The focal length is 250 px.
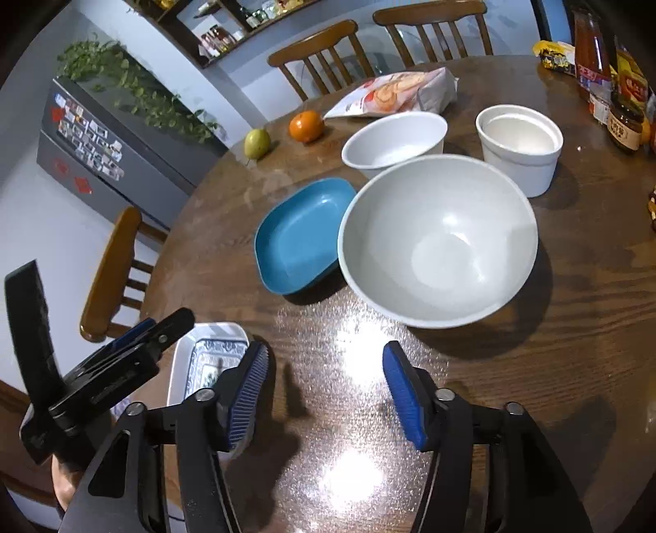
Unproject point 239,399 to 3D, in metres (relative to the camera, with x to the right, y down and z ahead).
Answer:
(-0.031, 0.042, 0.079)

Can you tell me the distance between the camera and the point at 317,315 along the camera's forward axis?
0.767ft

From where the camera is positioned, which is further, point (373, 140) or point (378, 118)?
point (378, 118)

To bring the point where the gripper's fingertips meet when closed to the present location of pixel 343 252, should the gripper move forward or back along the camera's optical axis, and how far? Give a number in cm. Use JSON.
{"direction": "forward", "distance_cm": 4.7}

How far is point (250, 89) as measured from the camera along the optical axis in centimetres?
110.0

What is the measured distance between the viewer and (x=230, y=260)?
1.139 ft

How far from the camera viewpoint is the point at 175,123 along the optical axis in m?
0.96

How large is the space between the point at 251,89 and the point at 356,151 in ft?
4.43

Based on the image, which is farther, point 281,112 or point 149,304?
point 281,112

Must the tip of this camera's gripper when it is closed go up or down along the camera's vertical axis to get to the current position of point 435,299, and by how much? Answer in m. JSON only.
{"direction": "up", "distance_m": 0.022}

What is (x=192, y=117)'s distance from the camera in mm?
1047

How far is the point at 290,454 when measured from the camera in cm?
18.2

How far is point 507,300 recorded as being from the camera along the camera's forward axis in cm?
10.7

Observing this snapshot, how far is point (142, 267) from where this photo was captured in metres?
0.60

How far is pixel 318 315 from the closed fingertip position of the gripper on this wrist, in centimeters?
10.4

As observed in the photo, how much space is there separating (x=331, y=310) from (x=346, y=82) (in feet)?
3.77

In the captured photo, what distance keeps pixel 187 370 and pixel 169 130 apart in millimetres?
1302

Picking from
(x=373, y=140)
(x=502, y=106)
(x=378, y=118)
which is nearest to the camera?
(x=502, y=106)

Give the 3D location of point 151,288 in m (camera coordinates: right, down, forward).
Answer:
(-0.405, 0.017, 0.485)

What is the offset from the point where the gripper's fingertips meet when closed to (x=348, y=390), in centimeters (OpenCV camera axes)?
(1.7, 5.1, 5.9)

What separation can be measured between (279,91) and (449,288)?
1471mm

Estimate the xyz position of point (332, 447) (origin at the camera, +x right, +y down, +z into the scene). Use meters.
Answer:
(0.005, 0.133, 0.171)

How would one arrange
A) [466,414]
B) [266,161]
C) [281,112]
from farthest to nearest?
[281,112]
[266,161]
[466,414]

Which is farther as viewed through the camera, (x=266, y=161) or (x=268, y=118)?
(x=268, y=118)

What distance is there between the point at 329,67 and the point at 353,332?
1179 millimetres

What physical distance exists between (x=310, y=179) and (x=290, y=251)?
123 millimetres

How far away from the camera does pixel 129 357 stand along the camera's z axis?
101 mm
